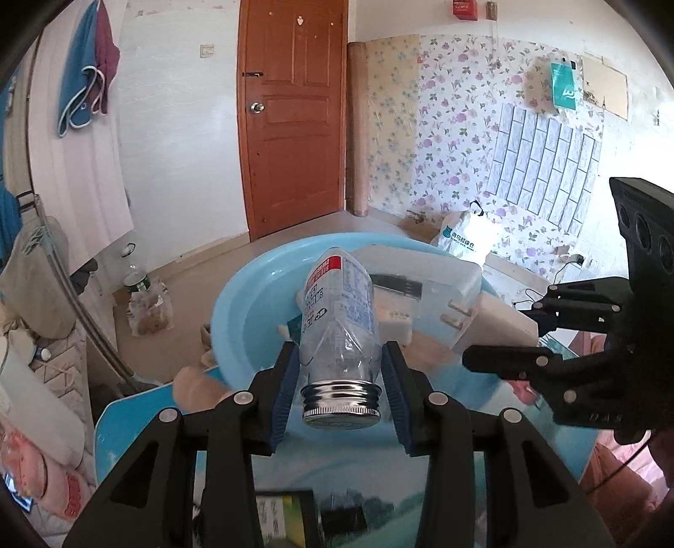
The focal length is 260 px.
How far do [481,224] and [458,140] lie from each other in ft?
1.704

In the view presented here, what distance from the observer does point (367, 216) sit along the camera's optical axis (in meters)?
1.925

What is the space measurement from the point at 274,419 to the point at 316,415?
22 millimetres

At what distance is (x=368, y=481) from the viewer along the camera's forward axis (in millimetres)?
154

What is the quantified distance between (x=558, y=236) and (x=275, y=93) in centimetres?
176.4

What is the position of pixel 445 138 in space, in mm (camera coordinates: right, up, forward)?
(628, 849, 1253)

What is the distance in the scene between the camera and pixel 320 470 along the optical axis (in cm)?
16.2

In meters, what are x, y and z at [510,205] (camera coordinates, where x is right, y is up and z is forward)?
(0.954, 0.433, 1.157)

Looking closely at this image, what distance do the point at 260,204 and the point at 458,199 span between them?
1.194m

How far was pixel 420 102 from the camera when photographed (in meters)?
1.230

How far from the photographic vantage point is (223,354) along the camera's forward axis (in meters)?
0.148

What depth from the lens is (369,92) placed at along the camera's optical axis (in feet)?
4.648

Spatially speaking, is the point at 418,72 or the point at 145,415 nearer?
the point at 145,415

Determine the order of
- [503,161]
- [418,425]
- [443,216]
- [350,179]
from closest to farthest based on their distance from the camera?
[418,425], [503,161], [443,216], [350,179]

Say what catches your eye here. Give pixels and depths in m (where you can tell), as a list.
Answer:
- light blue basin (236, 304): 0.202 m
- clear plastic bottle (339, 312)

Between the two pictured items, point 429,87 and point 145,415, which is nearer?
point 145,415

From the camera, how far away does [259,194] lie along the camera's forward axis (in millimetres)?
1442

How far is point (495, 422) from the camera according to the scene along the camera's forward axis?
0.213ft
